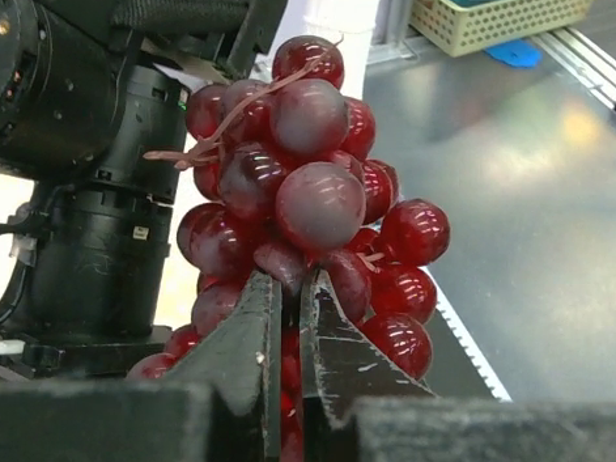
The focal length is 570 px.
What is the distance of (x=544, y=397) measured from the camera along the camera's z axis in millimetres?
34

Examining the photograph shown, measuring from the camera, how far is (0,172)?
0.177m

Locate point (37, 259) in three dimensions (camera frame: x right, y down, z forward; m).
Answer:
(-0.102, 0.011, 0.210)

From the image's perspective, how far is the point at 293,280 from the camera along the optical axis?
12.9 centimetres

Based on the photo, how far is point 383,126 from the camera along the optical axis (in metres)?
0.760

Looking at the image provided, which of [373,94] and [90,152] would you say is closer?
[90,152]

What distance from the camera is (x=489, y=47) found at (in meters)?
0.881

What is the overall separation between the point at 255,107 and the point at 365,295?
0.053 metres

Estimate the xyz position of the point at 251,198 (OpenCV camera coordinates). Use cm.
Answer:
(-1.3, -0.8, 13.2)

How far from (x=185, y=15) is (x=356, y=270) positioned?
0.119 metres

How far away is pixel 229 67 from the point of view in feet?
0.723

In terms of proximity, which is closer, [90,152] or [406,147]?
[90,152]

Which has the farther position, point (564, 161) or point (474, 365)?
point (564, 161)

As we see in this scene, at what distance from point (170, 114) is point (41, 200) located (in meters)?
0.059

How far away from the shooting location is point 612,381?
1.788 ft

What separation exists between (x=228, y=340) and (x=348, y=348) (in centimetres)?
2.0

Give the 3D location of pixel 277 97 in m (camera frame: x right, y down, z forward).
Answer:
(-0.007, -0.032, 0.135)

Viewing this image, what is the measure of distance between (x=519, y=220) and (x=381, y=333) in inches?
22.65

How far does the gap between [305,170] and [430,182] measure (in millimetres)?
595

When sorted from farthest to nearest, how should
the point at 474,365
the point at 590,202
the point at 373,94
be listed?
the point at 373,94 > the point at 590,202 > the point at 474,365

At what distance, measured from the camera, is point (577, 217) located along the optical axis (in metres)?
0.673

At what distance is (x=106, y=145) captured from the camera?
7.82 inches

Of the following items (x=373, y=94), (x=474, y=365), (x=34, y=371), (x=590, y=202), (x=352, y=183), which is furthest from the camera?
(x=373, y=94)
